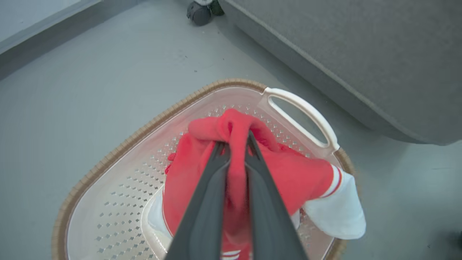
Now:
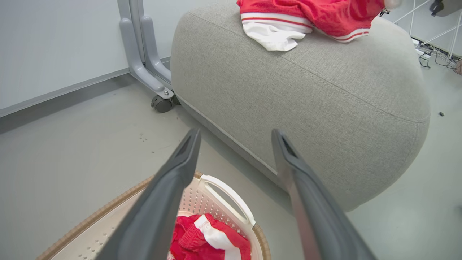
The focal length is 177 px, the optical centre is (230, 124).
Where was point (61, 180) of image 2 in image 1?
[106, 100]
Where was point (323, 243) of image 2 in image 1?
on the gripper
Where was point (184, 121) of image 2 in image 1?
[227, 36]
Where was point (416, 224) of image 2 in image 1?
out of view
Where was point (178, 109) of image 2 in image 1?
[219, 21]
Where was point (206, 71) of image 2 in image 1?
out of view
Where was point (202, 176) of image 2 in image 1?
[266, 89]
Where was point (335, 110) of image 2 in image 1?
out of view
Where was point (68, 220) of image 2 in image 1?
[120, 138]
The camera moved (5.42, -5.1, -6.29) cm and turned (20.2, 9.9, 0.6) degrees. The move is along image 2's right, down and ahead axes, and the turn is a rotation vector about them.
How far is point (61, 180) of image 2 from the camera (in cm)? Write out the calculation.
Match in image 1: (106, 100)
Lens distortion: too large to triangulate
Estimated depth ~ 38.6 cm
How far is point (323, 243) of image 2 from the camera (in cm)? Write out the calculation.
Match in image 1: it moves with the camera, so can't triangulate
Estimated depth ~ 5.3 cm
